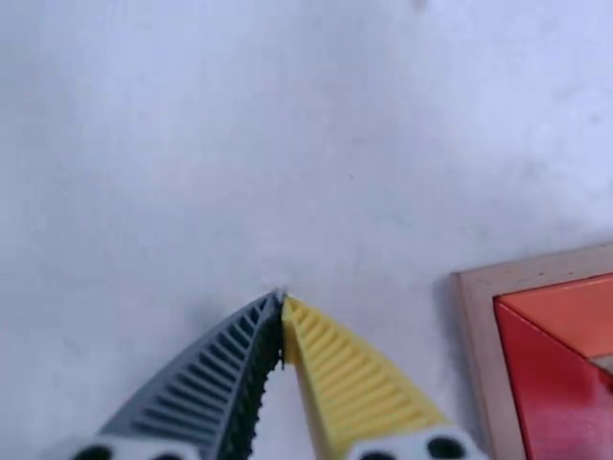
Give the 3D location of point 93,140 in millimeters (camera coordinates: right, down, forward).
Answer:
(-77, -32, 156)

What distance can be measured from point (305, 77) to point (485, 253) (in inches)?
3.56

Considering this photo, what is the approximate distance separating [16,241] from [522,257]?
179 millimetres

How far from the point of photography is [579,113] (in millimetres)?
157

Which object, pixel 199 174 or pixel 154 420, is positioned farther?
pixel 199 174

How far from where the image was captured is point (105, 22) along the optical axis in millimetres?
160

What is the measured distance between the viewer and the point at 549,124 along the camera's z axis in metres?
0.157

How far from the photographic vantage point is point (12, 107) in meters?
0.157

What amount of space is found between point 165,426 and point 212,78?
12.1cm

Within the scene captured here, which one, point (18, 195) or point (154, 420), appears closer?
point (154, 420)

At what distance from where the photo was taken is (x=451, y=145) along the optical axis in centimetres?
15.6

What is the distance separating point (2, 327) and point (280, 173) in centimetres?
11.1

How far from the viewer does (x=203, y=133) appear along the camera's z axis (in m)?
0.156

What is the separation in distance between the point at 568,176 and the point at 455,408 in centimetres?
9.1

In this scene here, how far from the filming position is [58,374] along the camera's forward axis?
0.150 metres

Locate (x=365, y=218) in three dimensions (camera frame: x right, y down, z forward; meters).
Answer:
(0.021, -0.004, 0.154)

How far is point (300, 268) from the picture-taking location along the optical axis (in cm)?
15.3

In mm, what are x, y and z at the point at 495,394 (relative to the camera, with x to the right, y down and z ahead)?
(62, 54, 142)

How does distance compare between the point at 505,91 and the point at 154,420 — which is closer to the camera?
the point at 154,420

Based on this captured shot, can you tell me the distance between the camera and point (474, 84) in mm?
158

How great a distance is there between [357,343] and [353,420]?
0.95 inches
